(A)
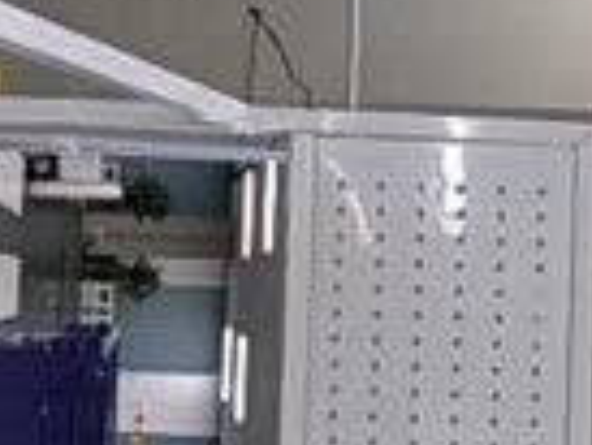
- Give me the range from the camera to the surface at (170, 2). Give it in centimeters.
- It's roughly 229.8 cm from the lens.
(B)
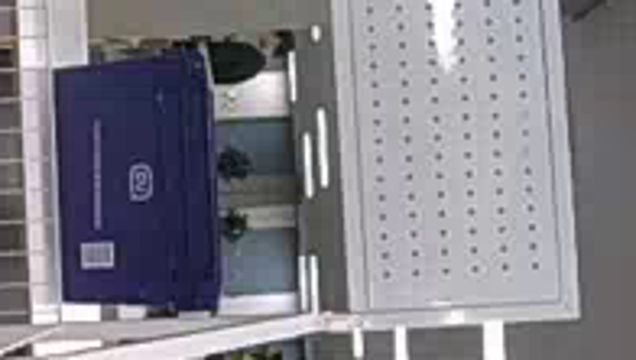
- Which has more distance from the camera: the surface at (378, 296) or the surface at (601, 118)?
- That's the surface at (601, 118).
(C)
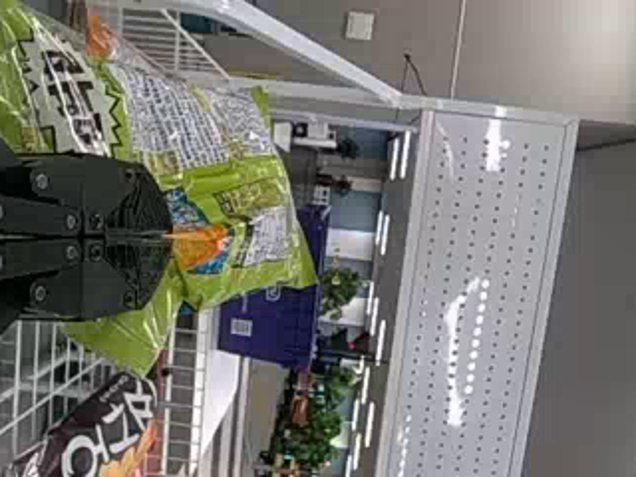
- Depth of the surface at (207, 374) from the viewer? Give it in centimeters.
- 150.8 cm from the camera.
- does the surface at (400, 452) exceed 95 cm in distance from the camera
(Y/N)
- N
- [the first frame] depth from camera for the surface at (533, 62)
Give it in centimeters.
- 241.2 cm, roughly.
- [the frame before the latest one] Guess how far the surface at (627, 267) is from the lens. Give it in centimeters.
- 297.4 cm or so.
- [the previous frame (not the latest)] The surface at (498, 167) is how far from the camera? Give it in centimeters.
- 65.8 cm.
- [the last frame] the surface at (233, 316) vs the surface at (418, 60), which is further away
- The surface at (418, 60) is further.
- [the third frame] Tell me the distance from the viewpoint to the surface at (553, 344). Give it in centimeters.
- That's 292.1 cm.
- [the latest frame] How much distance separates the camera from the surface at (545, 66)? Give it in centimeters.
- The camera is 207.7 cm from the surface at (545, 66).
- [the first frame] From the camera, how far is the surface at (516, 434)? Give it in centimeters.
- It's about 62.3 cm away.
